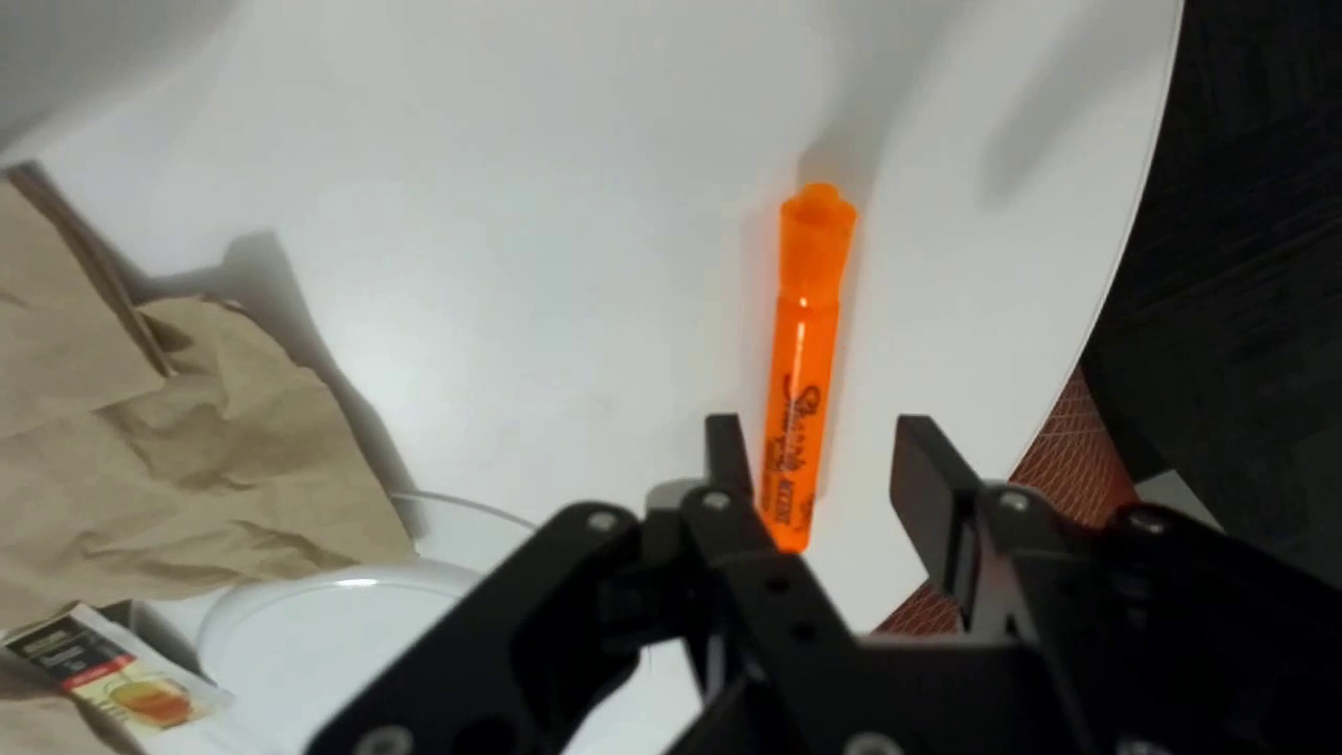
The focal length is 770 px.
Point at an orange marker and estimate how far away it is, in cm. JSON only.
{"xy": [806, 368], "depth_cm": 20.1}
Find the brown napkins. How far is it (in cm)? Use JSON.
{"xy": [211, 452], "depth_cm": 21.7}
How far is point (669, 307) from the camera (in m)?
0.21
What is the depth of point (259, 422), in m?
0.21
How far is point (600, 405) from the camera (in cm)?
22.4
